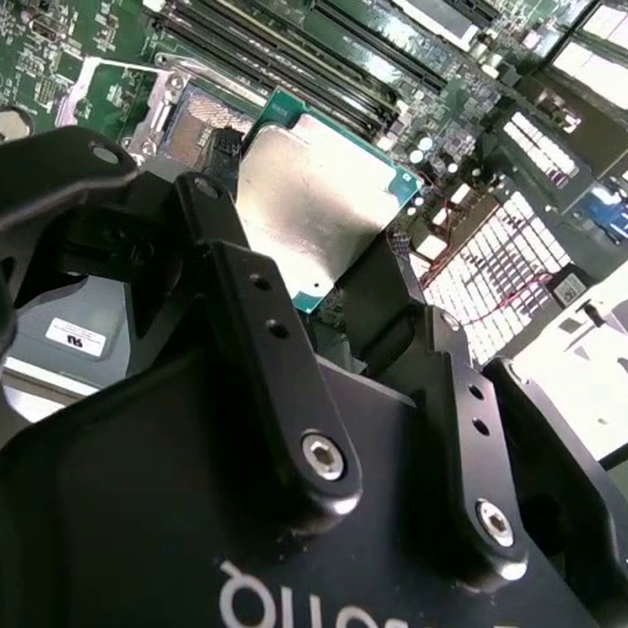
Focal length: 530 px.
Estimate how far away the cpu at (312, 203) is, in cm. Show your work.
Physical size ~ 4.4 cm
Edge pixels: (248, 147), (364, 249)
Size in the image = sqrt((364 - 248)**2 + (249 - 147)**2) = 154 px
Depth = focal length * physical size / size in the image = 530 * 4.4 / 154 = 15.1 cm
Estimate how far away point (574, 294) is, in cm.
22.4
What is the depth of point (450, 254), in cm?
34.5
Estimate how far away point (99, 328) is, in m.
0.304
